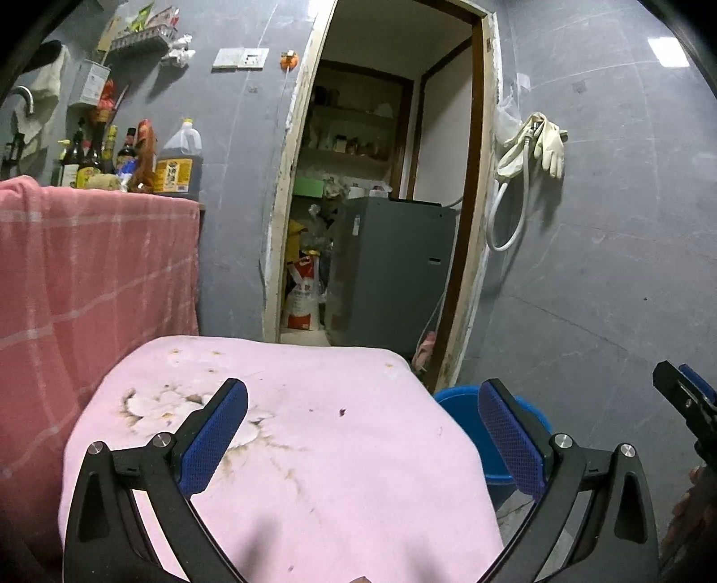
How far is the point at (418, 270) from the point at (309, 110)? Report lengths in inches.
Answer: 59.9in or so.
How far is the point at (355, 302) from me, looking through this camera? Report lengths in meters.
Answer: Estimated at 1.266m.
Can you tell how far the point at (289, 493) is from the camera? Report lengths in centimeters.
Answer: It's roughly 17.5cm from the lens.
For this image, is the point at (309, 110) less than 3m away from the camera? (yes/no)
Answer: yes
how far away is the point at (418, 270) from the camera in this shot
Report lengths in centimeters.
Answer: Maybe 131.7cm.
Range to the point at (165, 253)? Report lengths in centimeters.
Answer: The point at (165, 253) sits about 44.1cm away.
